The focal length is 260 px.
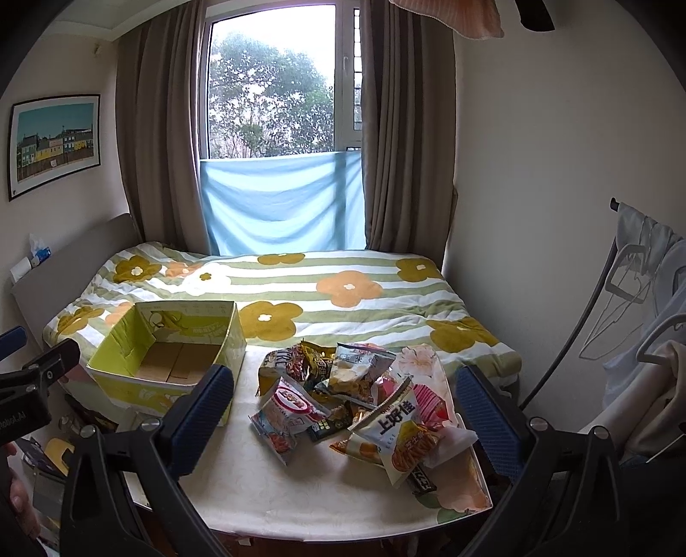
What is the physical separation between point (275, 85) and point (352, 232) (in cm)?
114.3

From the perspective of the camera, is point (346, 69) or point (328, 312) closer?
point (328, 312)

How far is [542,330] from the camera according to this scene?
0.717 metres

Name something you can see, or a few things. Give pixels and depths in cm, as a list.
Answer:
- tabletop (326, 484): 33.1 cm

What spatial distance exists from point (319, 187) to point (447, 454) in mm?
1582

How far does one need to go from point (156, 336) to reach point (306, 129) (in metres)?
1.454

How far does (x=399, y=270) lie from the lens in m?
1.344

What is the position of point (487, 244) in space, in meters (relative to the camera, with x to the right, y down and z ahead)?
(0.677, -0.224, 1.084)

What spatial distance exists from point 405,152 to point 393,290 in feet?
2.618

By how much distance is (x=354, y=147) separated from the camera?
1472 mm

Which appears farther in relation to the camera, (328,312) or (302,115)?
(302,115)

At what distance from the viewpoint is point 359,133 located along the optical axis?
142.0 cm

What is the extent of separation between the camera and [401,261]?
4.673 feet

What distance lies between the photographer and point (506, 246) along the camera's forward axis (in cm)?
93.5

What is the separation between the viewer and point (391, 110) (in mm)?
1162

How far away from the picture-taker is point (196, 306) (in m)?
0.554

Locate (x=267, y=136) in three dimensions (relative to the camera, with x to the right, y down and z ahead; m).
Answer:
(-0.481, -0.998, 1.419)

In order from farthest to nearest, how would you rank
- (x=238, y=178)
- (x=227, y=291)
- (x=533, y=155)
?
1. (x=238, y=178)
2. (x=227, y=291)
3. (x=533, y=155)
